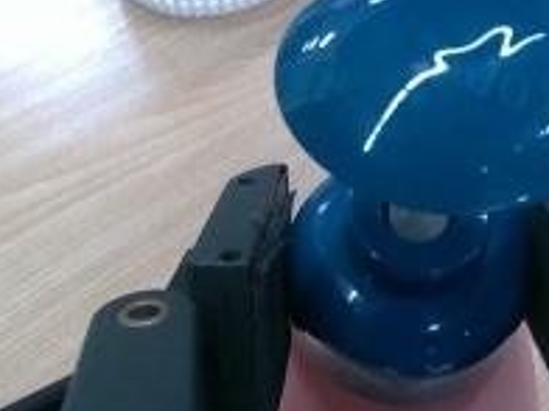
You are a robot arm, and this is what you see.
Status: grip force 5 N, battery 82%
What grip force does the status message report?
The reported grip force is 5 N.

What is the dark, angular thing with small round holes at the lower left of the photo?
It is one of the gripper's fingers.

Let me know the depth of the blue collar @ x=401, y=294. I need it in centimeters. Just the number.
8.8

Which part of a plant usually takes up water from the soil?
The roots

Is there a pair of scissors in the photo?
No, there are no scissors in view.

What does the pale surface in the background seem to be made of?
Light wood or wood laminate

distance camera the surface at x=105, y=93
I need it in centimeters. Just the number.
30.2

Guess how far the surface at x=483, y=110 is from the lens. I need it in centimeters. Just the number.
6.0

